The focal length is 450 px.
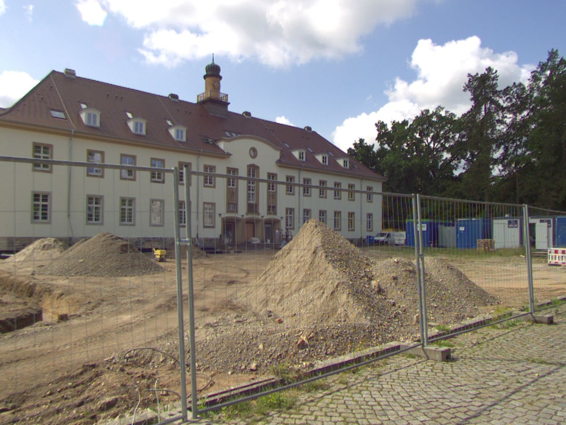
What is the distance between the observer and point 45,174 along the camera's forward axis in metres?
34.5

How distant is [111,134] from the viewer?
38.2m

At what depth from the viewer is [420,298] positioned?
9049 mm

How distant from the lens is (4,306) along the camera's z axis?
11526 millimetres

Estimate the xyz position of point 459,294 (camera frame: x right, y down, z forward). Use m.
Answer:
(4.07, 1.83, 10.66)

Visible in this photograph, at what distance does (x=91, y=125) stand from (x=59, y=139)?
354 cm

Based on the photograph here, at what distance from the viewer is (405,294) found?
9258 mm

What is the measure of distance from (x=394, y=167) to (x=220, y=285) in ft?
226

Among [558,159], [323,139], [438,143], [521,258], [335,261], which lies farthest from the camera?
[438,143]

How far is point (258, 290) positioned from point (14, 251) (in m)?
28.4

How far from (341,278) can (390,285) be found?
1.58m

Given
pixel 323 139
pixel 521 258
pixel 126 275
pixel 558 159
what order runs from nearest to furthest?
pixel 126 275
pixel 521 258
pixel 558 159
pixel 323 139

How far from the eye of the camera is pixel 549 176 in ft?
217

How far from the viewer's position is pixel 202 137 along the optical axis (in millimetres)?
47745

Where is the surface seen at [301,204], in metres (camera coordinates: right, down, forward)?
(2.21, -0.95, 55.01)

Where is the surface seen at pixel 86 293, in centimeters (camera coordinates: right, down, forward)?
(-649, 257, 1434)

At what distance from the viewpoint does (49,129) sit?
3443cm

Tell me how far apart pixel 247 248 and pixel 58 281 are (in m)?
29.3

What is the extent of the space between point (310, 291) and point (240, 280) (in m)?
10.00

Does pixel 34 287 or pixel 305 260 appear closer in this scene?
pixel 305 260

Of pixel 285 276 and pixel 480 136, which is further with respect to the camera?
pixel 480 136

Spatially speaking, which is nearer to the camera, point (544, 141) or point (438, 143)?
point (544, 141)

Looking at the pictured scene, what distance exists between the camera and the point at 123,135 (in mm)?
39178
